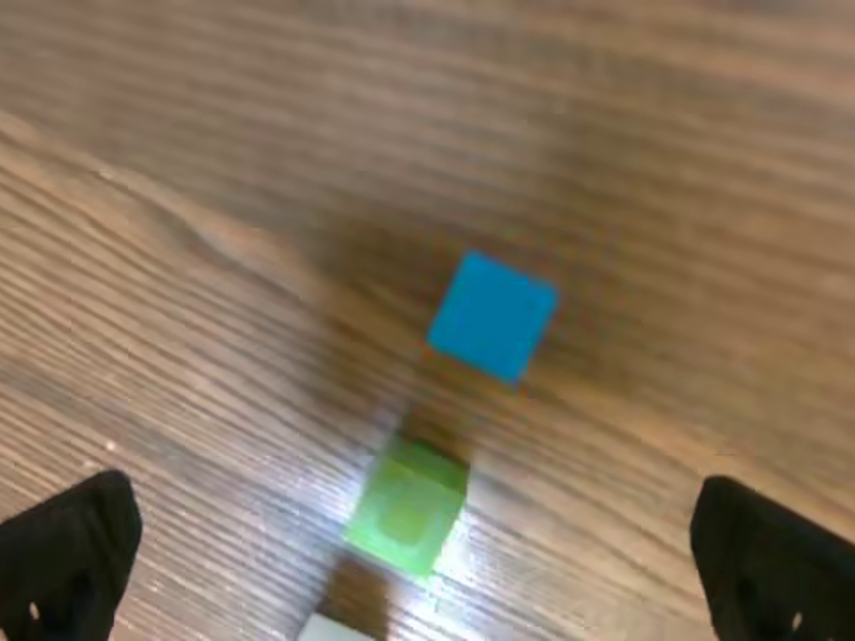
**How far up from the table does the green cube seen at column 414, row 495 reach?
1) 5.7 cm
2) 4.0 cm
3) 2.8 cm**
3

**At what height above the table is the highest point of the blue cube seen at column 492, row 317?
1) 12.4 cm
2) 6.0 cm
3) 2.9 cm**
3

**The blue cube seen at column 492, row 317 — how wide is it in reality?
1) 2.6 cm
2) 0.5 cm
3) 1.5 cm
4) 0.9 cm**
1

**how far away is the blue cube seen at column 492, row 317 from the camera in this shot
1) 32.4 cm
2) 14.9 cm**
2

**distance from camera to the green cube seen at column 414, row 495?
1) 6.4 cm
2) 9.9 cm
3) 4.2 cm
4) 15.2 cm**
4

